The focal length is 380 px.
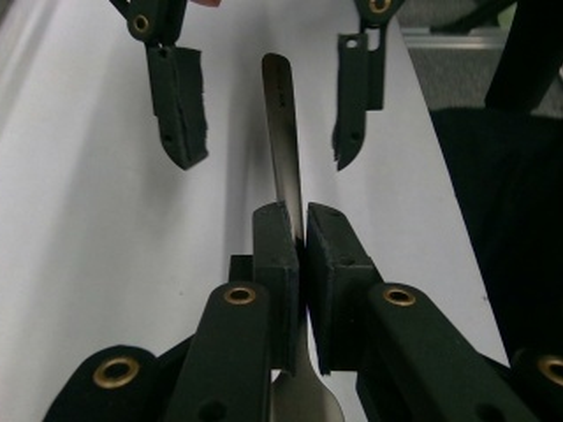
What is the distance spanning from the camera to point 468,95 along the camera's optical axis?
1002 mm

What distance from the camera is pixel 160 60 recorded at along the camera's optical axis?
121 mm

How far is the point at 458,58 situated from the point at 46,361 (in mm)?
1183

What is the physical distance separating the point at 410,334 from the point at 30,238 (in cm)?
17.4

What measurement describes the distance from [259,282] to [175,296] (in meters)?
0.095

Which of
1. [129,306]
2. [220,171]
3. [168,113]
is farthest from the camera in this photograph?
[220,171]

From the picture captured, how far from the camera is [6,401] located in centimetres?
13.7

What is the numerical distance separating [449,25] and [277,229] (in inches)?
48.74

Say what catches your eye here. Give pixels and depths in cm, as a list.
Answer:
- metal utensil handle (282, 150): 10.9 cm

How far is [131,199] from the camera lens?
18.1 cm

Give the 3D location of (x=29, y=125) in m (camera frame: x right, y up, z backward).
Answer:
(-0.139, 0.047, -0.202)

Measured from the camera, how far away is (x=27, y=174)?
0.612 feet

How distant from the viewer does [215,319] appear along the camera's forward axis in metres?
0.064

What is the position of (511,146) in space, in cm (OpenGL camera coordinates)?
(17.1, 4.8, -29.3)

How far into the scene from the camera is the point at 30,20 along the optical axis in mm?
248

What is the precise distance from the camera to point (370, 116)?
21.1cm

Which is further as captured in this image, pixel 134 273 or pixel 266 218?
pixel 134 273

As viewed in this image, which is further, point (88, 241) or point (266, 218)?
point (88, 241)
